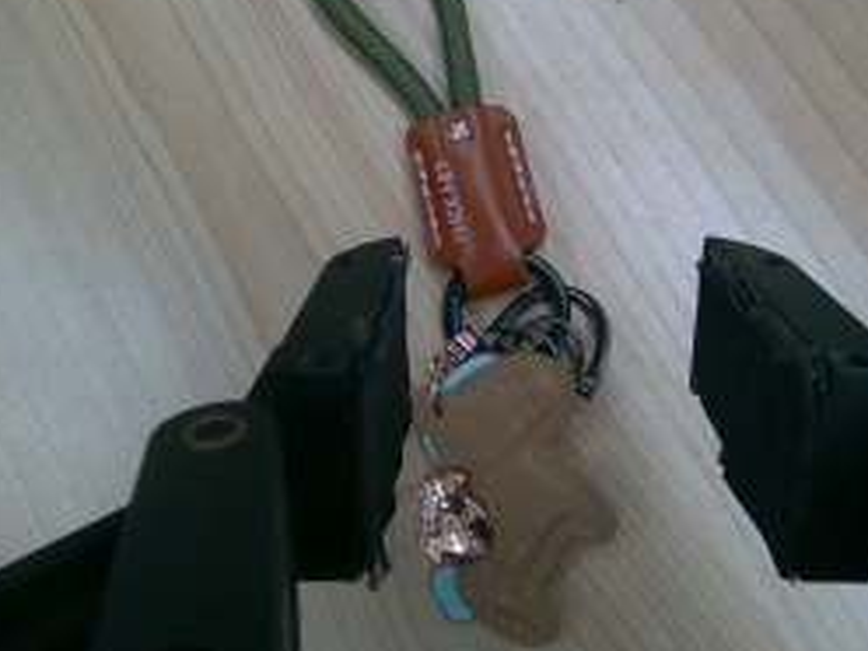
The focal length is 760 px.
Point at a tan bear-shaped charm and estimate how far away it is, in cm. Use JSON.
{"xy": [509, 407], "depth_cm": 15.4}
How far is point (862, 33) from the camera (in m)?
0.171
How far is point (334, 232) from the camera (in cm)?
17.3
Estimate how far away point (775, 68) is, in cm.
17.1
